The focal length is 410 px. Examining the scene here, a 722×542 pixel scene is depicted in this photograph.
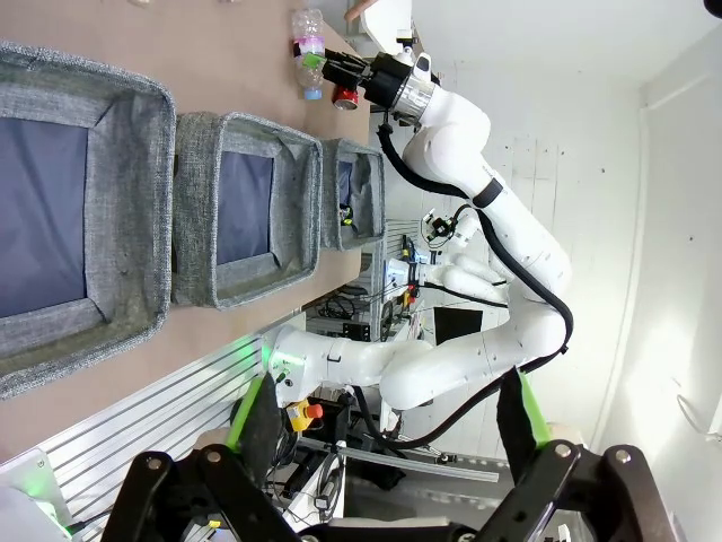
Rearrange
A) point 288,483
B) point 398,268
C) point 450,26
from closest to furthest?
point 288,483 → point 398,268 → point 450,26

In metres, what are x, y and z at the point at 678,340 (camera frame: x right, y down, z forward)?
(2.330, 0.472, 2.381)

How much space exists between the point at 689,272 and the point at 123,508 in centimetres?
332.0

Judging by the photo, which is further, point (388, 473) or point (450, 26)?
point (388, 473)

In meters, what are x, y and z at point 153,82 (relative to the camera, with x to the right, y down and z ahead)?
(-0.173, -0.160, 0.281)

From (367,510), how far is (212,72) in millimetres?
3541

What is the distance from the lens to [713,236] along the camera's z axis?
6.645 ft

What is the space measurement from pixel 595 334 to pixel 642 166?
1.735m

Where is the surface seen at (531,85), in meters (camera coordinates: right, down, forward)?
(1.647, -1.880, 3.500)

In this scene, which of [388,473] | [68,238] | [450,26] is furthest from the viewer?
[388,473]

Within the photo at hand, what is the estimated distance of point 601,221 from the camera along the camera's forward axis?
11.426 feet

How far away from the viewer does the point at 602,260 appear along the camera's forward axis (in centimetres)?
351.8

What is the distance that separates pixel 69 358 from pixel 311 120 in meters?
0.645

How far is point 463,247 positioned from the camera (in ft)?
7.303

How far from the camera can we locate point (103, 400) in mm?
356

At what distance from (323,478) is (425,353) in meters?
0.579

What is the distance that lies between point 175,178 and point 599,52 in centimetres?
356.4

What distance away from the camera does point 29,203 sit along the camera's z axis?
256mm

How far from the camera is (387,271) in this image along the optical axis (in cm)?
210.8

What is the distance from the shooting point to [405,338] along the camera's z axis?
8.325ft

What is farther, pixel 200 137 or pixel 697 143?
pixel 697 143

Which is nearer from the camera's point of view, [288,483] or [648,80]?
[288,483]

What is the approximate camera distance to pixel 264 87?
0.588 meters
